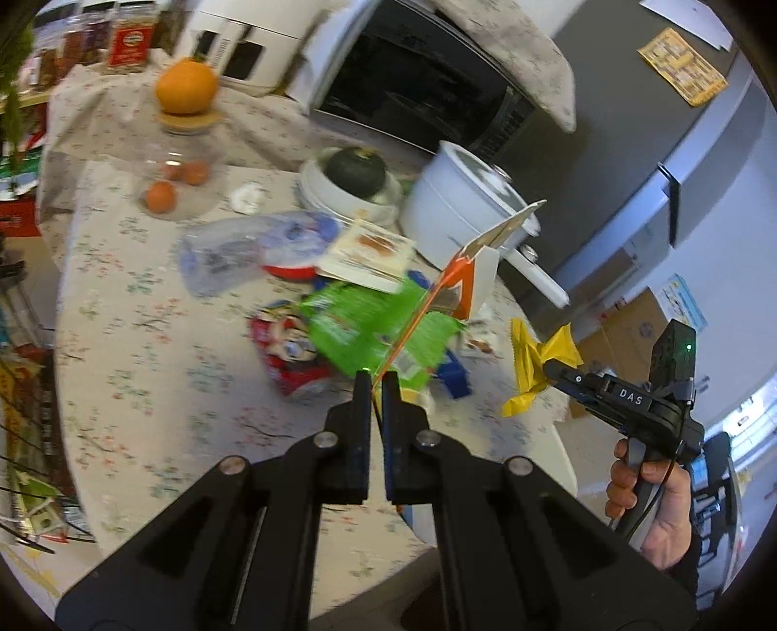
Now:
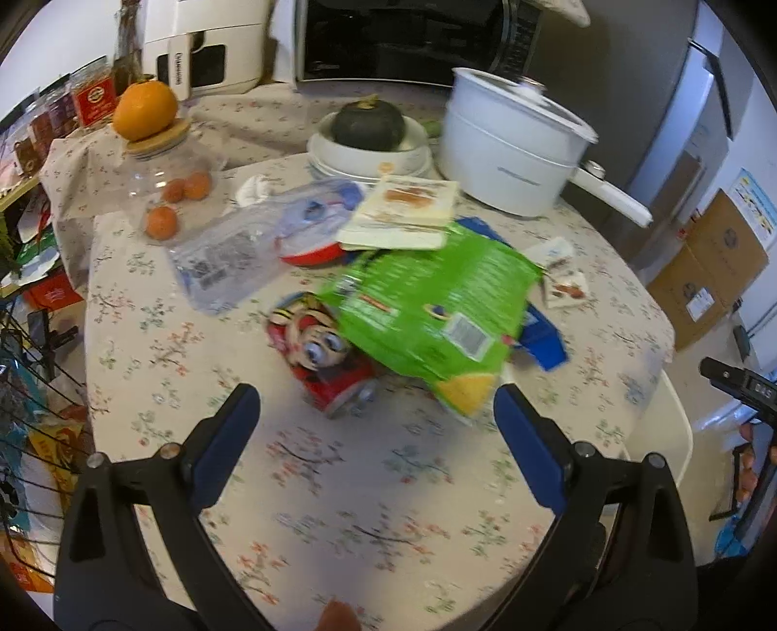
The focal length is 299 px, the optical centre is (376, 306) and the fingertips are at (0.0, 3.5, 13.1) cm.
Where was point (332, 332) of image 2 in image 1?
[306, 336]
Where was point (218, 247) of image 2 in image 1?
[230, 245]
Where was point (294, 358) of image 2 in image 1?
[274, 350]
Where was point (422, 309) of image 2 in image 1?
[373, 335]
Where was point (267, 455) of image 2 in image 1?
[232, 425]
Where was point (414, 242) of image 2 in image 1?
[375, 284]
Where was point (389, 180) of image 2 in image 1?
[362, 225]
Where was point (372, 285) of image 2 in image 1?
[339, 308]
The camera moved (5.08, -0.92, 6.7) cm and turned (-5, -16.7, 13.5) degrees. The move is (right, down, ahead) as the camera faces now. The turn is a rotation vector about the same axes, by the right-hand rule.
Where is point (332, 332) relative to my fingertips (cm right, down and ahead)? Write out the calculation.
Same point in image 1: (306, 336)
Lens distortion: small
Without the rotation = (306, 336) rotated by (5, 16.7, -13.5) degrees = (399, 314)
Disparity in x = 399 - 332 = 67 px
Pixels from centre = 399 - 376 = 23 px
Depth = (focal length * move right - pixels from centre * move ahead) / disparity = (299 * 5.08 - 23 * 6.7) / 67 = (1518.92 - 154.1) / 67 = 1364.82 / 67 = 20.4 cm
Right of the camera = (x - centre x) * depth / focal length = (332 - 376) * 20.4 / 299 = -3.0 cm
Down from the camera = (y - centre y) * depth / focal length = (332 - 306) * 20.4 / 299 = 1.8 cm
From the fingertips = (right, down, depth) - fingertips = (-3.0, 1.8, 20.4) - (0.0, 3.5, 13.1) = (-3.0, -1.7, 7.3) cm
Between the fingers? no
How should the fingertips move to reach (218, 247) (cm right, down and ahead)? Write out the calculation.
Same point in image 1: (230, 245)
Lens distortion: large, but it has little effect on this depth
Without the rotation = (230, 245) rotated by (5, 16.7, -13.5) degrees = (313, 248)
Disparity in x = 313 - 218 = 95 px
Pixels from centre = 313 - 376 = -63 px
Depth = (focal length * move right - pixels from centre * move ahead) / disparity = (299 * 5.08 - (-63) * 6.7) / 95 = (1518.92 - (-422.1)) / 95 = 1941.02 / 95 = 20.4 cm
Right of the camera ≈ -12.1 cm
Down from the camera ≈ -4.5 cm
From the fingertips = (right, down, depth) - fingertips = (-12.1, -4.5, 20.4) - (0.0, 3.5, 13.1) = (-12.1, -8.0, 7.3) cm
Between the fingers? no
